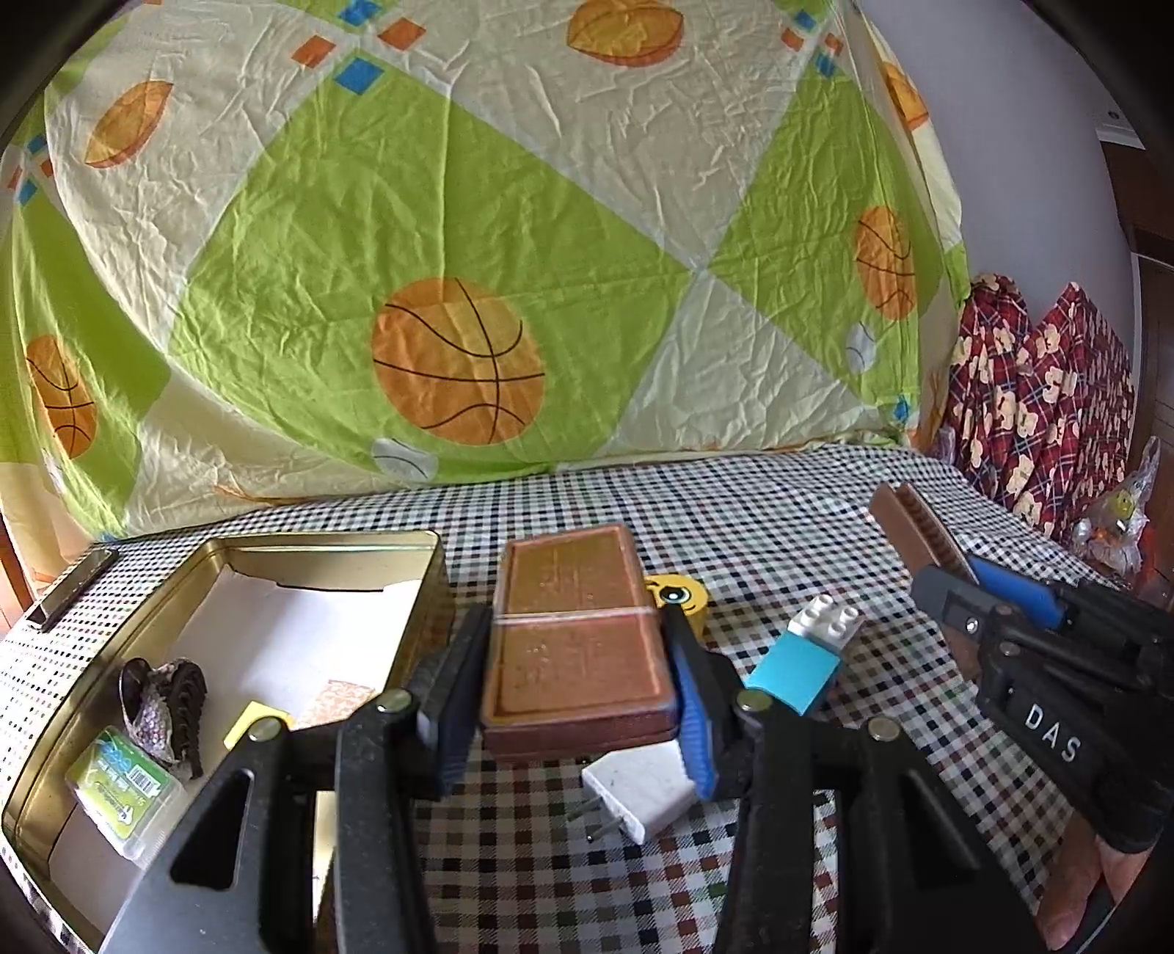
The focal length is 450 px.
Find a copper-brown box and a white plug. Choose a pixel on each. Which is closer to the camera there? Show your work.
Copper-brown box: at (577, 671), depth ~ 9.5 cm
White plug: at (642, 789), depth ~ 13.9 cm
Compare the depths: 9.5 < 13.9
Closer: copper-brown box
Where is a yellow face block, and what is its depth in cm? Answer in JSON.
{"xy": [670, 591], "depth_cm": 23.6}
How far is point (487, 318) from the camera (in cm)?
36.9
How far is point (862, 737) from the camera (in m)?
0.063
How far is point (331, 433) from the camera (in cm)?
38.7
